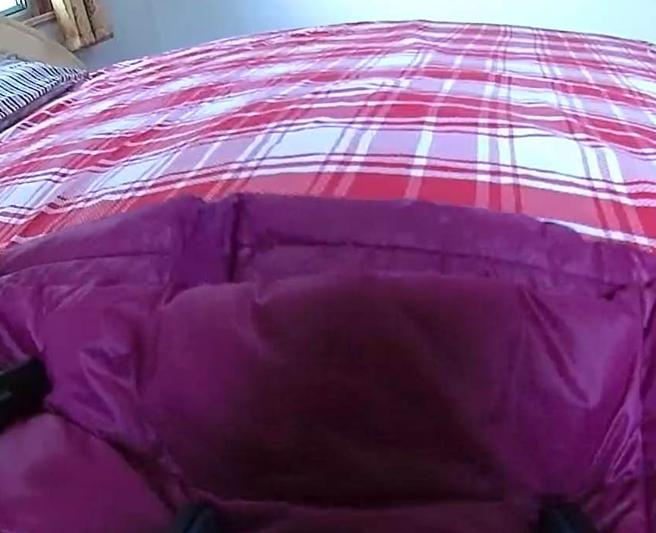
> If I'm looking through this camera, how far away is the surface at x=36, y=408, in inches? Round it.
It's 5 in away.
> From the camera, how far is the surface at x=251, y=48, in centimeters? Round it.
I'd estimate 87 cm.
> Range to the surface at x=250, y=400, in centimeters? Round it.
It's about 10 cm away.
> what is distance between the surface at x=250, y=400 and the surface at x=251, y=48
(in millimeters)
It comes to 905 mm.
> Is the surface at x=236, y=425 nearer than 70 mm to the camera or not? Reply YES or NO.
NO
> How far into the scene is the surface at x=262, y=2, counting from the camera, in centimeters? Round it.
It's 192 cm away.
